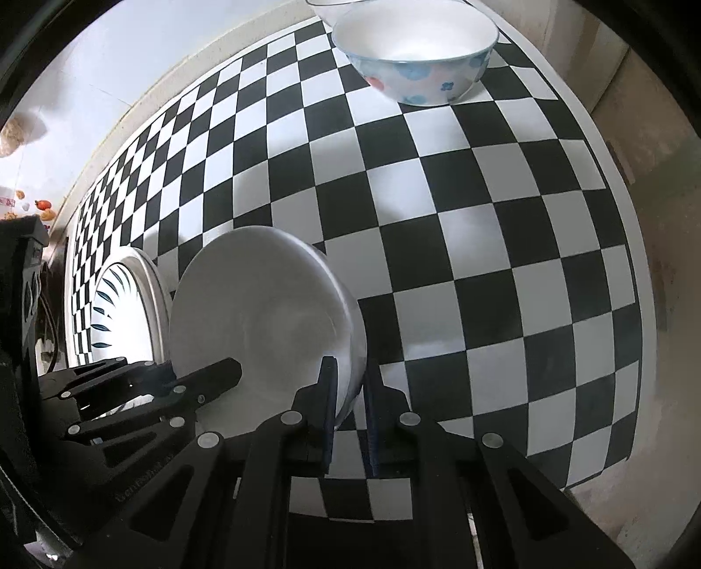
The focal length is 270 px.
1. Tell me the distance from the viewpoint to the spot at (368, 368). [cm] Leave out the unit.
11
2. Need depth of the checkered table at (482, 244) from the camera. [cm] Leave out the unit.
15
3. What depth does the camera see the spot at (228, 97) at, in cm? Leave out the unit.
23
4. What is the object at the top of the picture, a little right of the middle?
It's a white bowl with blue and pink patterns on its outside.
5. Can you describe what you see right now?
My black gripper is beside a grey, round dish tipped on its side on a black-and-white checkered table, with a patterned bowl at the far end and white dishware at the left.
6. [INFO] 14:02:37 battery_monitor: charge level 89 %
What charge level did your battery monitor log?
89 %
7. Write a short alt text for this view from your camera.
A robot gripper at a grey dish on a checkered tabletop, with other dishes nearby.
